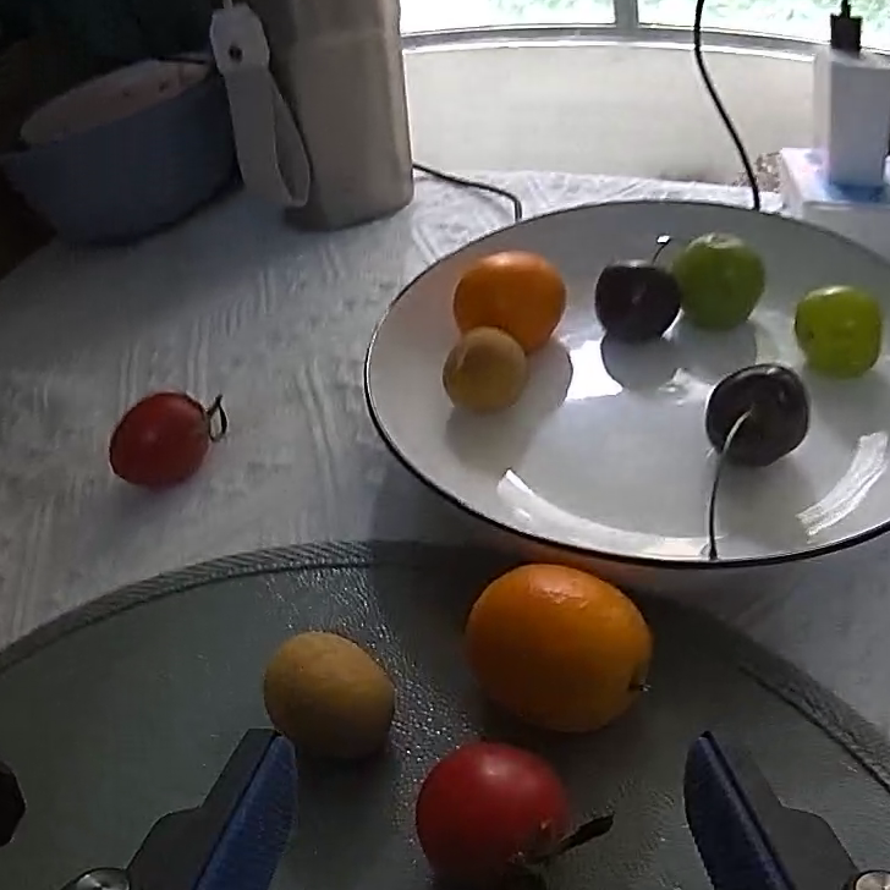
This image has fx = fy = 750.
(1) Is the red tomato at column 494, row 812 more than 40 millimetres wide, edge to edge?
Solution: No.
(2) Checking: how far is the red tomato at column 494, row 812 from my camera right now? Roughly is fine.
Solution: 121 millimetres.
